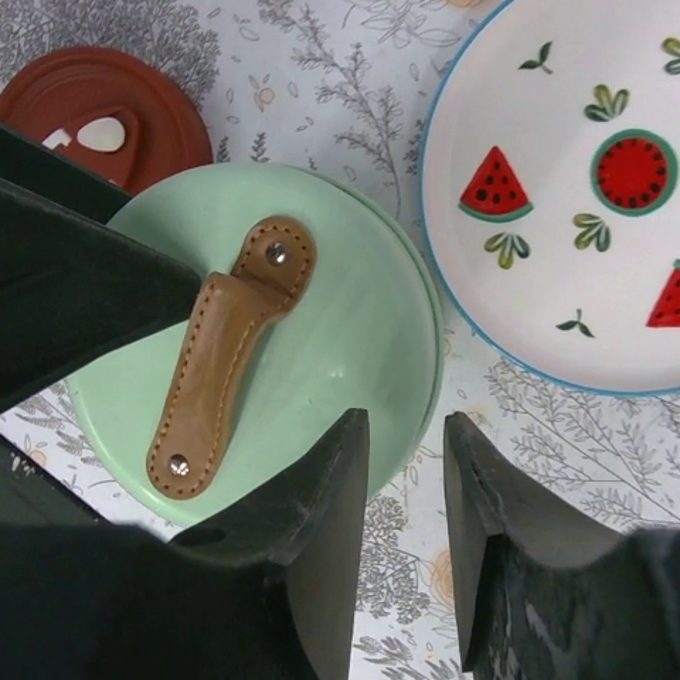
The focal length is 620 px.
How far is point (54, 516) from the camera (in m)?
0.348
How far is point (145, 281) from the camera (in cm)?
14.5
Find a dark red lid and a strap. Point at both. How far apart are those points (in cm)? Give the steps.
Dark red lid: at (82, 85), depth ~ 30.3 cm
Strap: at (250, 296), depth ~ 14.7 cm
Offset in the image plane ~ 17.2 cm
Depth offset = 30.3 - 14.7 = 15.6 cm
Distance = sqrt(offset in the image plane**2 + depth offset**2) = sqrt(17.2**2 + 15.6**2) = 23.2 cm
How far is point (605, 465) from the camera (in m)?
0.321
